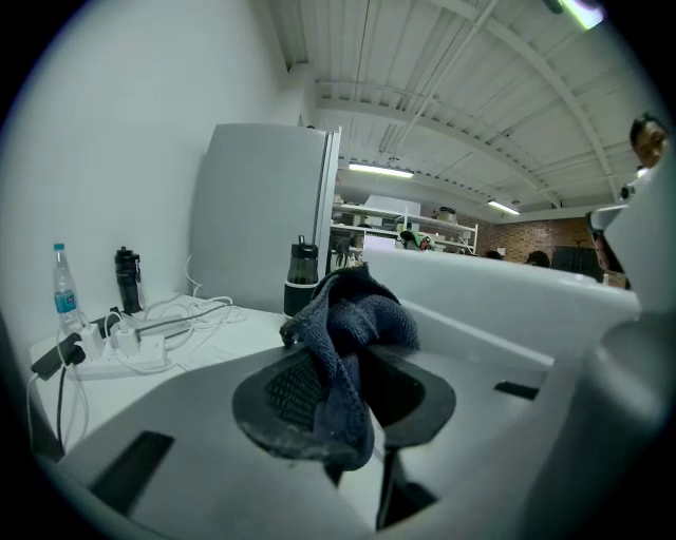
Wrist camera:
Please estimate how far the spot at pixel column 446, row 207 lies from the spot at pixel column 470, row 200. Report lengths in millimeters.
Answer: 1180 millimeters
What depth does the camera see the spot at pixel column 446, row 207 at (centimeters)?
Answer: 315.8 centimeters
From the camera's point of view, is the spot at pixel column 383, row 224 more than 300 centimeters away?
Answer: yes
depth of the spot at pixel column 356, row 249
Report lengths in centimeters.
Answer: 303.8 centimeters
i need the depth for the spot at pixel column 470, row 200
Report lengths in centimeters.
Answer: 342.0 centimeters
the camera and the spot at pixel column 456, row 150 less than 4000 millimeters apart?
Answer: yes
